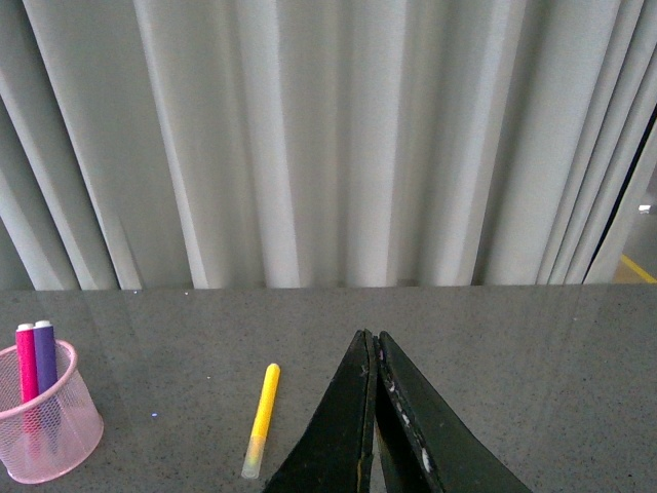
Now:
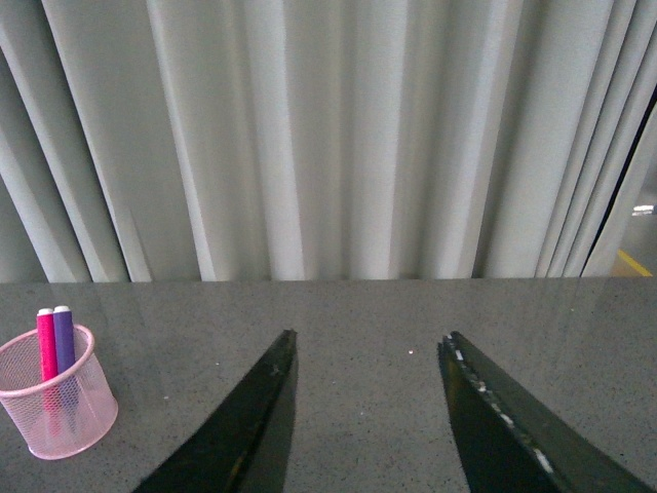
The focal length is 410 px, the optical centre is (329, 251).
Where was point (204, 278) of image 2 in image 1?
[196, 286]
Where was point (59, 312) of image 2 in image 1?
[39, 328]
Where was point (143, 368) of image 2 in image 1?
[131, 382]
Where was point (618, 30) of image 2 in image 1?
[625, 31]
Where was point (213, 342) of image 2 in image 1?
[204, 354]
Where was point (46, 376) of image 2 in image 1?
[26, 397]
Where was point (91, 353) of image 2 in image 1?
[74, 371]
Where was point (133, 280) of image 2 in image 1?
[123, 288]
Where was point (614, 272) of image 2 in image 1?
[617, 279]
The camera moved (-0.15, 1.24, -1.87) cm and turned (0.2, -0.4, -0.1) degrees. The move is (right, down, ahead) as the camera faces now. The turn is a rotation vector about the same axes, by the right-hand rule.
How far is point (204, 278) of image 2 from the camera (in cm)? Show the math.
In image 1: (196, 286)
Lens distortion: small
With the camera's turn undone = (196, 286) rotated by (-0.2, 0.4, 0.1) degrees = (199, 287)
Shift in y = 287 − 278 = 9 px, too small to triangulate
Depth ≈ 67.1 cm
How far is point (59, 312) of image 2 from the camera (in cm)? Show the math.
In image 1: (39, 328)
Lens distortion: small
With the camera's turn undone = (39, 328) rotated by (-0.2, 0.4, 0.1) degrees = (43, 329)
Shift in y = 329 − 312 = 17 px
Pixels from centre = 329 − 251 = 78 px
Depth = (focal length × move down − pixels from centre × move ahead) / shift = (410 × 1.24 − 78 × (-1.87)) / 17 = (508.4 − (-145.86)) / 17 = 654.26 / 17 = 38.5 cm
